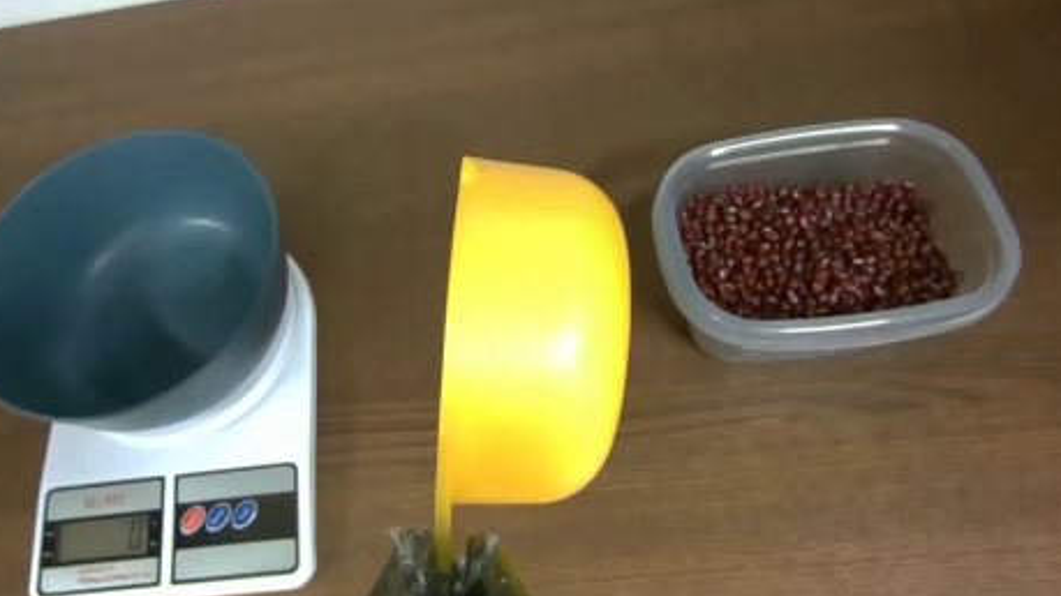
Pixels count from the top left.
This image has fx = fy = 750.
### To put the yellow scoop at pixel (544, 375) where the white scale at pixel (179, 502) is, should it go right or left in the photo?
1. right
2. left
2

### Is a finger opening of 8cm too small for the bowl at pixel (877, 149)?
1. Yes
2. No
1

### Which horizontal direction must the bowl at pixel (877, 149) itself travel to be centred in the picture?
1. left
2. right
1

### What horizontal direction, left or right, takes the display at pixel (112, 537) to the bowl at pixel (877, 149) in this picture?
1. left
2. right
2

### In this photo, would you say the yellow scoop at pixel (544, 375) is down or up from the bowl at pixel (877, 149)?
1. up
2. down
2

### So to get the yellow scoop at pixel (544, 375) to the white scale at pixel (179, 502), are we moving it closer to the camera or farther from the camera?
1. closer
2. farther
2

